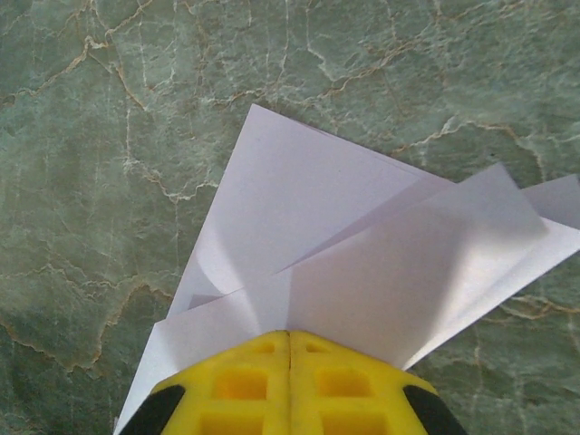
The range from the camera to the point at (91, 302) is 134 mm.
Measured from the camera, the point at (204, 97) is 109 mm away.
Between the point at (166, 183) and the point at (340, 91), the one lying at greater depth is the point at (166, 183).
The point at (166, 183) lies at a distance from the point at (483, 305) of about 96 mm.
